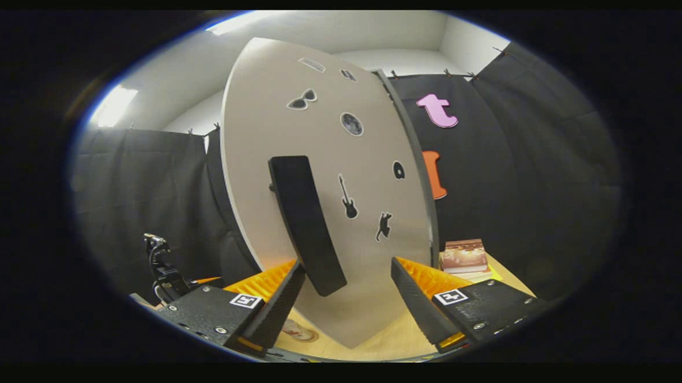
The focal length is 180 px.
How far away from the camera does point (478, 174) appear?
0.673 m

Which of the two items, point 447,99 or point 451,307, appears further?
point 447,99

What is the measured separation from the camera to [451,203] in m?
0.754

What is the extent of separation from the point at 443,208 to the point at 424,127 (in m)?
0.486

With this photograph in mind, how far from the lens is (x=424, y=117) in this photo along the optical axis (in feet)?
2.511

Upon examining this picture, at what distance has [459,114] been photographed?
67.3cm

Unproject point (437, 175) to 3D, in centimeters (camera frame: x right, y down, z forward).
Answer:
(48.5, -9.9, 77.4)

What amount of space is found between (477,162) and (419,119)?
0.404 meters

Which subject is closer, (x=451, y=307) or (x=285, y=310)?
(x=451, y=307)

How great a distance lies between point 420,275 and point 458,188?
833 millimetres

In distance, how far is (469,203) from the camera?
70.8 centimetres

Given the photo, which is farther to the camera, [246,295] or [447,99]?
[447,99]

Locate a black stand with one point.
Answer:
[305,221]

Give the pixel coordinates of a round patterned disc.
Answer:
[299, 330]

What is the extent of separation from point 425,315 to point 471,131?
0.993 meters

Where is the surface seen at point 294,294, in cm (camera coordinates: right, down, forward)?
(-3.6, 8.7, 10.5)

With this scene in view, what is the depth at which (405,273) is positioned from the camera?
0.109 metres

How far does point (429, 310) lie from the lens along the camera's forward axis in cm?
5.8

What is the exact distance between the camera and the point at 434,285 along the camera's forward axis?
0.273 feet
